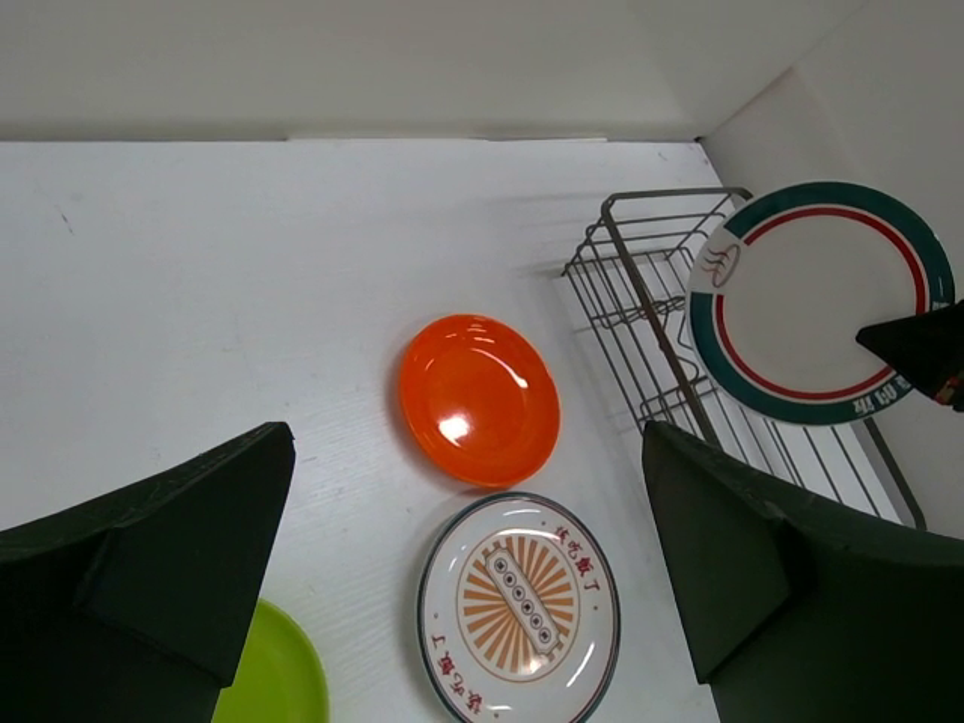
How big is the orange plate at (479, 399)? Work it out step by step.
Actual size ≈ 14.9 cm
Opposite edges: (433, 323), (525, 476)
Size in the image = √((525 − 433)² + (476 − 323)²) = 179 px
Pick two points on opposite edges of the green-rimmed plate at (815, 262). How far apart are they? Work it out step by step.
Actual size ≈ 19.3 cm
Opposite edges: (758, 412), (870, 188)
Size in the image = √((870 − 758)² + (412 − 188)²) = 250 px
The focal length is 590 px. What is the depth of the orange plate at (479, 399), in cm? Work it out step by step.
Distance = focal length × actual size / size in the image = 590 × 14.9 / 179 = 49.1 cm
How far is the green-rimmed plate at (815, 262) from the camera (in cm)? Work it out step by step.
Distance = focal length × actual size / size in the image = 590 × 19.3 / 250 = 45.5 cm
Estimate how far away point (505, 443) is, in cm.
49.7
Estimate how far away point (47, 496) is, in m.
0.335
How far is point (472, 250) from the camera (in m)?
0.567
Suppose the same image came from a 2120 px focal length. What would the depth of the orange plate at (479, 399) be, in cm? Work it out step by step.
Distance = focal length × actual size / size in the image = 2120 × 14.9 / 179 = 176.5 cm
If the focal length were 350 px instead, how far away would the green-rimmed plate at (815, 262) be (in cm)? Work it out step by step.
Distance = focal length × actual size / size in the image = 350 × 19.3 / 250 = 27.0 cm
